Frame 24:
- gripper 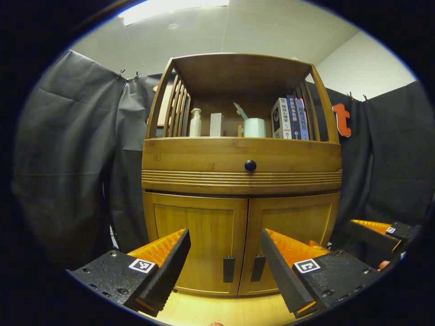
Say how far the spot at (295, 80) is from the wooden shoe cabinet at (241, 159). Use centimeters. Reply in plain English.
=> Estimated: 54.5 cm.
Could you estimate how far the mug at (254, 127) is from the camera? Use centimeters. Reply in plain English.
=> Roughly 44.8 cm.
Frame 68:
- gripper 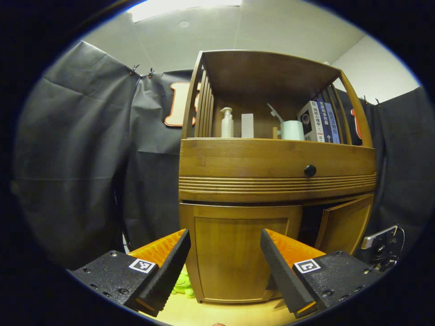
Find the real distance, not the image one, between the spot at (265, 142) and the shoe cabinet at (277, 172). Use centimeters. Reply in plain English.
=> Straight line: 7.2 cm.
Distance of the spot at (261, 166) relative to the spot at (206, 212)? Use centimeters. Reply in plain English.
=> Straight line: 15.3 cm.
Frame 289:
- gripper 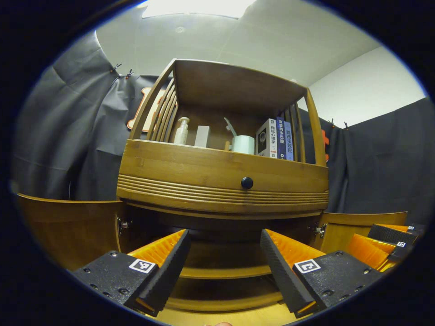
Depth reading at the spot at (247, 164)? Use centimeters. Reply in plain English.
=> Maybe 28.9 cm.
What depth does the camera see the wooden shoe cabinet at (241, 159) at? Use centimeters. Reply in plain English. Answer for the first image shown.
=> Roughly 31.6 cm from the viewpoint.
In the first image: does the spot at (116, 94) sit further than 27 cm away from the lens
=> Yes.
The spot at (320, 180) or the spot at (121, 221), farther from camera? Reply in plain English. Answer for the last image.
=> The spot at (320, 180), I'd say.
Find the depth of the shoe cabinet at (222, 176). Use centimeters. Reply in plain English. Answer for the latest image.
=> It's about 27.8 cm away.
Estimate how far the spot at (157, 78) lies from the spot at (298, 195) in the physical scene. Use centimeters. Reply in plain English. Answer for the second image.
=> Roughly 94.8 cm in a straight line.
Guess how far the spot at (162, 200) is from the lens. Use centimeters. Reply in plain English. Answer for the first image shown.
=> I'd say 32.8 cm.
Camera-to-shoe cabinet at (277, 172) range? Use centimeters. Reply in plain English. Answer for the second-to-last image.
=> Looks like 26.7 cm.
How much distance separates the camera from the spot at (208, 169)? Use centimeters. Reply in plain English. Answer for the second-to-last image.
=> The camera is 28.4 cm from the spot at (208, 169).
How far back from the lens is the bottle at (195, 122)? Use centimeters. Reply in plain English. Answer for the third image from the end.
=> Maybe 54.8 cm.
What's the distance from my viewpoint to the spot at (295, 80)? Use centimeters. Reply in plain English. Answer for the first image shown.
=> 49.0 cm from the camera.
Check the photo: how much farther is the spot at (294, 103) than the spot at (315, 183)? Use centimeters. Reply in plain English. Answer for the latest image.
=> By about 20.8 cm.
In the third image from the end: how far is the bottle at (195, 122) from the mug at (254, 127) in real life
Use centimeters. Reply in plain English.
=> About 23.4 cm apart.
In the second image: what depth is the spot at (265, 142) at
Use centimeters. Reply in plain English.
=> Looks like 27.6 cm.
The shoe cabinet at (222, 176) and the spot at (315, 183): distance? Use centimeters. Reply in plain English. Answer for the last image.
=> Estimated: 24.4 cm.
